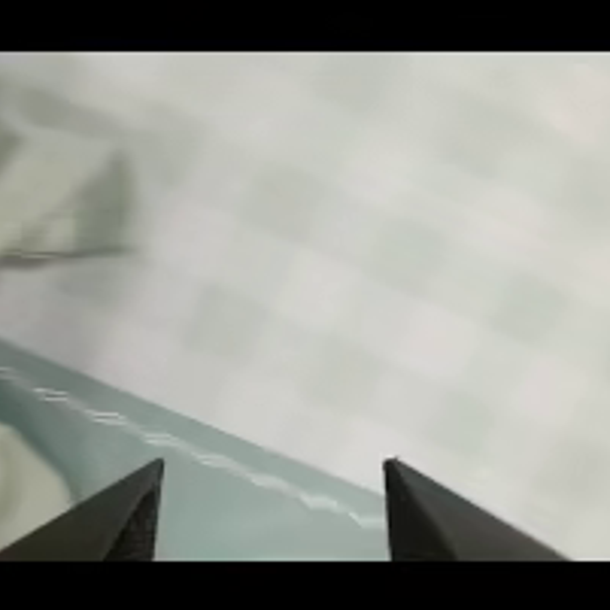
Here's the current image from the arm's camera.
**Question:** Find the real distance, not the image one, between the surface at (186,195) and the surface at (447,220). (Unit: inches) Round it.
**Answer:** 6

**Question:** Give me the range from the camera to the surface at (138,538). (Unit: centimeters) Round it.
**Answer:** 16

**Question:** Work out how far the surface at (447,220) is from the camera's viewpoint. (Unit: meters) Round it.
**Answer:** 0.42

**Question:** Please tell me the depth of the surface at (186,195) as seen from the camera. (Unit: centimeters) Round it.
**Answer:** 41

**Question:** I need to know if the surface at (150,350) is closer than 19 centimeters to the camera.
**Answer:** no

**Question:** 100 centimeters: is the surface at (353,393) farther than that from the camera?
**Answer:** no

